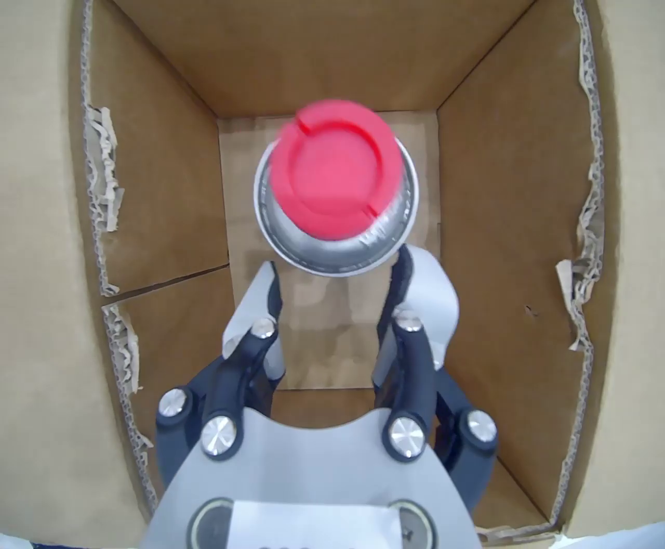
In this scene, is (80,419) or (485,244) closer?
(80,419)

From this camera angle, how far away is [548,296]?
0.431 feet

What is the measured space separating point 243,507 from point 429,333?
2.83 inches

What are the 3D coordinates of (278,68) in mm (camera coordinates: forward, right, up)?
(170, -31, 141)

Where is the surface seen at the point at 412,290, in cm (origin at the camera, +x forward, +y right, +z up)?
(9.0, 3.3, -0.9)

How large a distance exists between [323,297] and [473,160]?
0.182 meters

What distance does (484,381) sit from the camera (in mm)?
197

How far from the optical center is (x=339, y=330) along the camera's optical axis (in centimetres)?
26.5

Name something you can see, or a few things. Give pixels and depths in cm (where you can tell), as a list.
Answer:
- red cap (337, 173)
- box (519, 182): 14.6 cm

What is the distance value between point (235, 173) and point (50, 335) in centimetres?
18.9

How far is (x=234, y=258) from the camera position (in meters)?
0.255

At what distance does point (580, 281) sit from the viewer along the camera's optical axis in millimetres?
109

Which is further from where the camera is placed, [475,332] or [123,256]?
[475,332]

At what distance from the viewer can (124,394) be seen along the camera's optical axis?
4.61 inches

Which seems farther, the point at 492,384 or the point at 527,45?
the point at 492,384

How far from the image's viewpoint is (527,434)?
149 millimetres

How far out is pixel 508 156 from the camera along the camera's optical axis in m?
0.152

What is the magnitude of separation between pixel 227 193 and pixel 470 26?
22.7 centimetres
